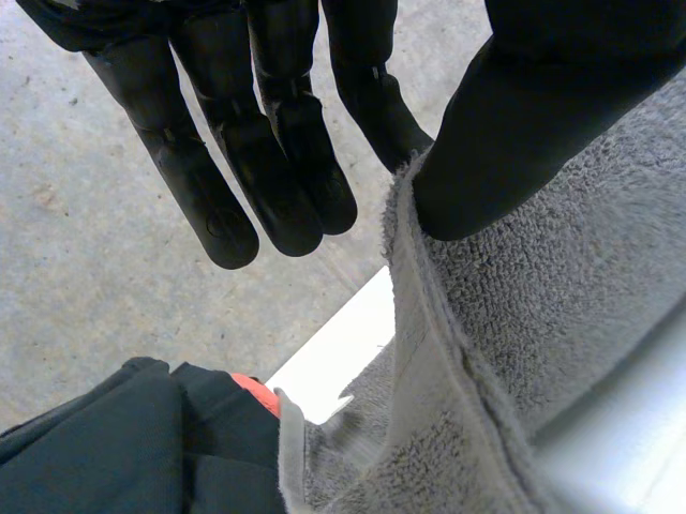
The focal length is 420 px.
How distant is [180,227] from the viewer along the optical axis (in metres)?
0.63

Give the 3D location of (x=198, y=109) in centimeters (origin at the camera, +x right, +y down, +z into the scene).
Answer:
(-22.1, -23.0, 63.8)

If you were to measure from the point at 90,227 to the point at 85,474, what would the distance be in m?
0.46

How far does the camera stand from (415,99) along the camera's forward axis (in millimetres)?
764

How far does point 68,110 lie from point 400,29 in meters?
0.56

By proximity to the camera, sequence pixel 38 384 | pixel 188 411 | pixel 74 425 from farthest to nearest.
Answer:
pixel 38 384
pixel 188 411
pixel 74 425

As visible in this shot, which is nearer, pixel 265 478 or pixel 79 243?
pixel 265 478

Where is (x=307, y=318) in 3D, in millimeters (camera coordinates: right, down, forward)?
(-60, 95, 687)

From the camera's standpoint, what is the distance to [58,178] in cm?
57.7

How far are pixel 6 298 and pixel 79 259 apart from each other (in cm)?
9.9

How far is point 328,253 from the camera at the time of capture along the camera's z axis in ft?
2.31

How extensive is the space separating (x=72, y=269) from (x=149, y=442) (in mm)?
443

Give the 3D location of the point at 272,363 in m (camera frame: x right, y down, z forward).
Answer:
(-0.113, 0.163, 0.667)

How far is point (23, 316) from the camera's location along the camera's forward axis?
0.56 m

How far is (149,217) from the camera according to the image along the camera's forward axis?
614mm

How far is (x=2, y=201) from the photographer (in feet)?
1.82

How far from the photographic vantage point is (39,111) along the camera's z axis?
0.57m

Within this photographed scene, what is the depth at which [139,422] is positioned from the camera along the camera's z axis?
24.8 cm

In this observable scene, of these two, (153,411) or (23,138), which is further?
(23,138)

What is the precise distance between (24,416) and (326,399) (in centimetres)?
42.5

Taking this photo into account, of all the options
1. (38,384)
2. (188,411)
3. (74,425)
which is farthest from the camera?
(38,384)

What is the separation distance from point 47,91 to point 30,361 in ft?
1.21

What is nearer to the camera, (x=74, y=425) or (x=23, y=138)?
(x=74, y=425)
